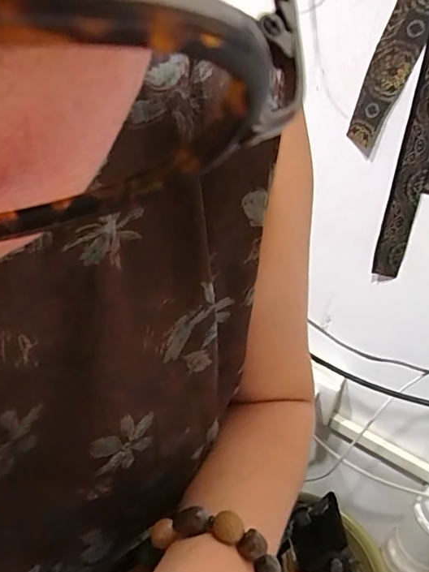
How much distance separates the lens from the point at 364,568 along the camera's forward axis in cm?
77.7

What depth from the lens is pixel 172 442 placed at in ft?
0.874

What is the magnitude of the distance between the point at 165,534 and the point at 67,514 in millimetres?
51

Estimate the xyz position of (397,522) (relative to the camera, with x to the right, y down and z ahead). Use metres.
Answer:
(0.311, 0.403, 0.834)

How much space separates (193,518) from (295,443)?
0.114 metres

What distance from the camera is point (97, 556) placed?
0.262 metres

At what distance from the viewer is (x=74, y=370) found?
21.9cm

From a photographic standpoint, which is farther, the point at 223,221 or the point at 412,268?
the point at 412,268

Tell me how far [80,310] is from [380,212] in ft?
1.691

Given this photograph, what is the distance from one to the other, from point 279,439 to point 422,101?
43.4 cm

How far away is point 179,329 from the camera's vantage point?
24.2 cm

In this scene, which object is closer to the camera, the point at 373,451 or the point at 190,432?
the point at 190,432

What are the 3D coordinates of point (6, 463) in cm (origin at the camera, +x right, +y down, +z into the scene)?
(-9.2, 7.9, 21.8)

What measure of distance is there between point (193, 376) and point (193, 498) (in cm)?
8.3

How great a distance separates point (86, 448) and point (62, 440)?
0.041ft

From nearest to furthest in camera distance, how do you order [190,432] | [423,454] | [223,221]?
[223,221], [190,432], [423,454]

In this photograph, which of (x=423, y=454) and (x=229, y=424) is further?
(x=423, y=454)

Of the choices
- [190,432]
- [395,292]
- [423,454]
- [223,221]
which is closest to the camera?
[223,221]

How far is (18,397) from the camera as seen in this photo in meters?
0.210

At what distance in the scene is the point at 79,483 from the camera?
9.42 inches

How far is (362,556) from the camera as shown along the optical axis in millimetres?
793

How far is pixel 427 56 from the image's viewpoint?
530 mm

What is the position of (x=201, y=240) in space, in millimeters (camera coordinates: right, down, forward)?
(-6, -21, 226)
